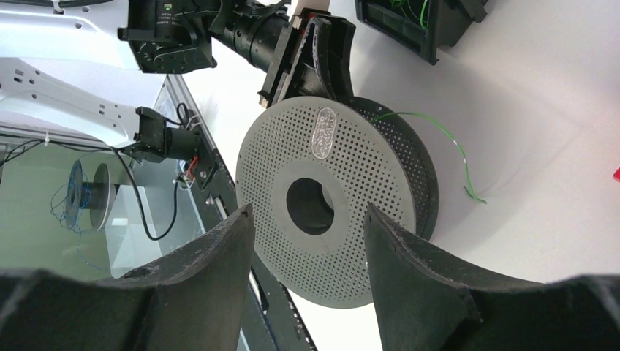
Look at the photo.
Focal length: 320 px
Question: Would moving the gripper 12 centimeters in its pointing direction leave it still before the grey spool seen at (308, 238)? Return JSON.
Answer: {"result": false}

